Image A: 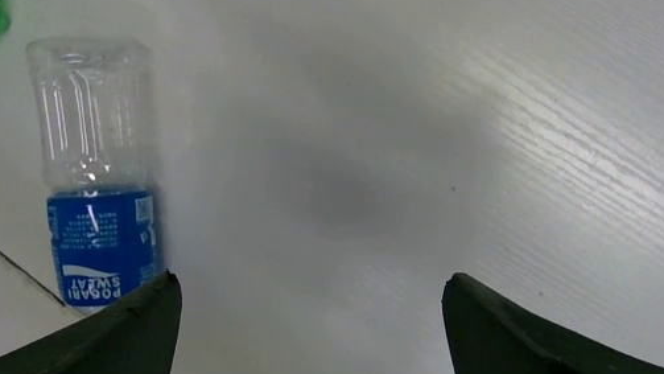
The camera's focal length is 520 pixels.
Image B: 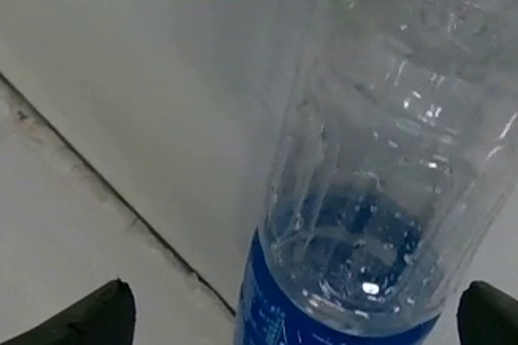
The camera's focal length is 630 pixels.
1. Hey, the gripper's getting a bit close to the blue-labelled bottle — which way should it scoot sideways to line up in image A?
left
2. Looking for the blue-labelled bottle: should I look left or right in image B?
right
